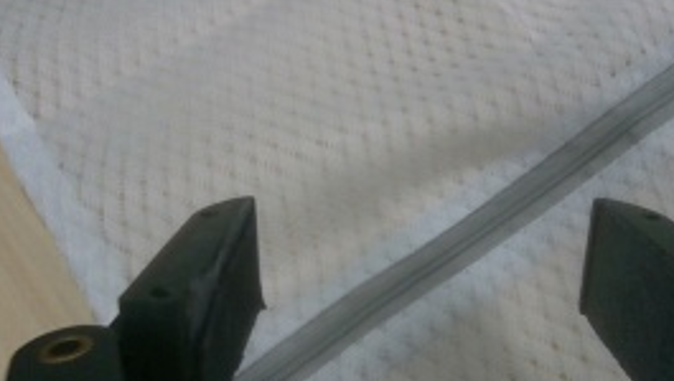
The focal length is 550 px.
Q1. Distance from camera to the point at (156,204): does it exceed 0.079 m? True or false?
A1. True.

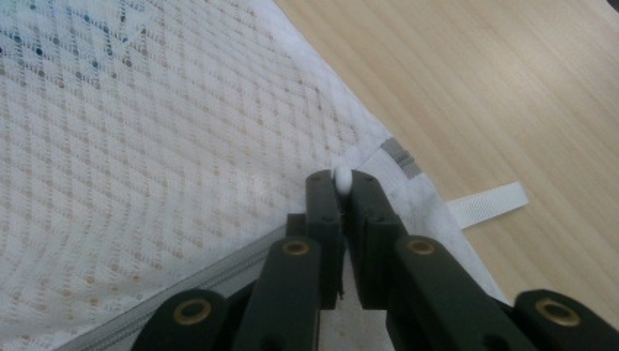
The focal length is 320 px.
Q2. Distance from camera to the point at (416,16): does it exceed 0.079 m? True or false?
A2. True.

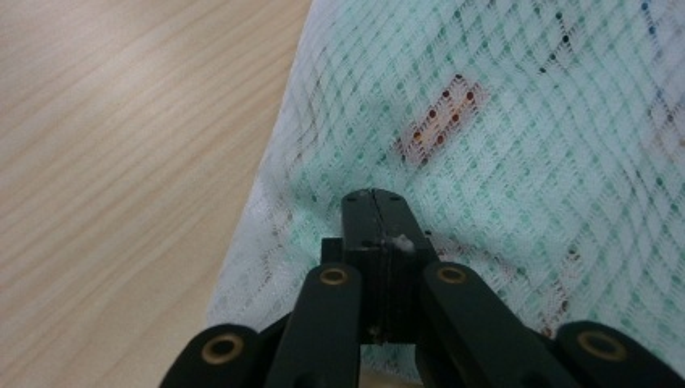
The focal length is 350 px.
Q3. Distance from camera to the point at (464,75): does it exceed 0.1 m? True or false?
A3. True.

